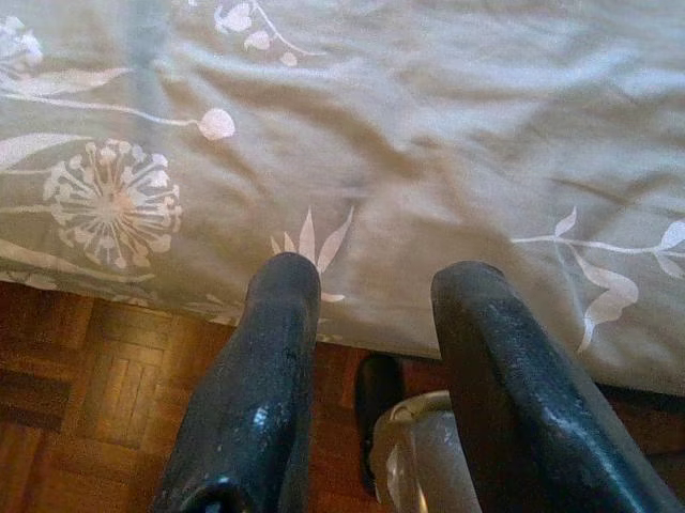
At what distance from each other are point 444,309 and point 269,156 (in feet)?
0.615

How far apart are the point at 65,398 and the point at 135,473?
17.3 cm

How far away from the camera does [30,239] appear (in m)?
0.265

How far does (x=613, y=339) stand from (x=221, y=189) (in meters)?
0.250

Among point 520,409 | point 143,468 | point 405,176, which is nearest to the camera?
point 520,409

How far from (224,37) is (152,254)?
141 mm

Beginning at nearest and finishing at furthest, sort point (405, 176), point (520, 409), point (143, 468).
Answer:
1. point (520, 409)
2. point (405, 176)
3. point (143, 468)

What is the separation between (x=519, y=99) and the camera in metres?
0.261

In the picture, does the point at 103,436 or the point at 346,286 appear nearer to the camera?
the point at 346,286

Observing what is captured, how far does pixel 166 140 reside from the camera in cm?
25.9

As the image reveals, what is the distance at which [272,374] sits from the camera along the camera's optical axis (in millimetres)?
60

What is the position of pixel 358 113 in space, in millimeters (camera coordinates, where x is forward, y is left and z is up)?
(259, -8, 85)

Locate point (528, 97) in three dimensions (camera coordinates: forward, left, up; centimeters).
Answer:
(26.2, -11.2, 9.7)

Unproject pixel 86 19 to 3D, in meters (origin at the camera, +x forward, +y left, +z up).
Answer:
(0.268, 0.160, 0.147)

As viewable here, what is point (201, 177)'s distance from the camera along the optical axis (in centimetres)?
25.6

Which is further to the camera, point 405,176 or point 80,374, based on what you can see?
point 80,374

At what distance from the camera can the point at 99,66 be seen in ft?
0.867

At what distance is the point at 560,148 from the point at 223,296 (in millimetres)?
222

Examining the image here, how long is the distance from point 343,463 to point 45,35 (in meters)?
0.681

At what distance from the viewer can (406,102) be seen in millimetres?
260

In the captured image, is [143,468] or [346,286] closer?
[346,286]

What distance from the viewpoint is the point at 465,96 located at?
0.857 ft

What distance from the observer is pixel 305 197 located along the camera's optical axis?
0.255 meters
